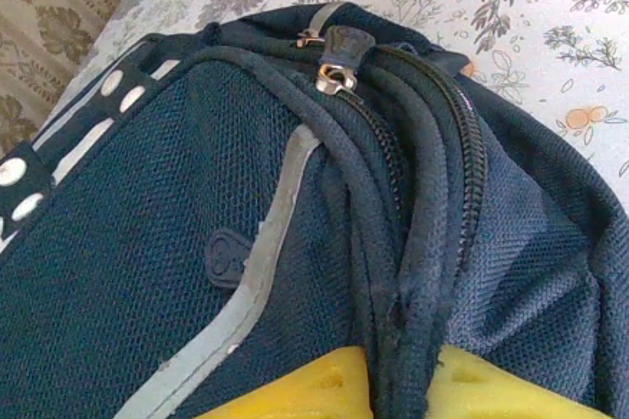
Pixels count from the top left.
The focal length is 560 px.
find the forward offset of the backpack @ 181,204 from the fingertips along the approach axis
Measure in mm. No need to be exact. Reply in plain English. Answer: Close to 67 millimeters.
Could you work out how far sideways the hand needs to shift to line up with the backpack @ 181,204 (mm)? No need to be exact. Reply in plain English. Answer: Probably 59 millimeters to the left.
